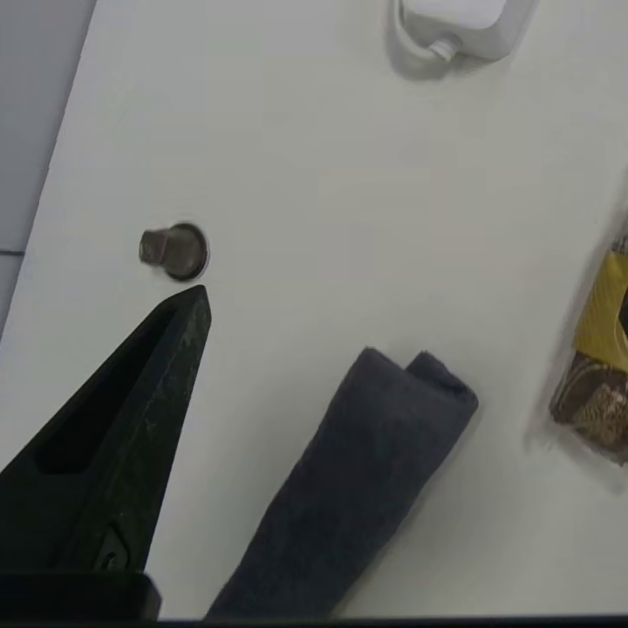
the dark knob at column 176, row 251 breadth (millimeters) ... 38
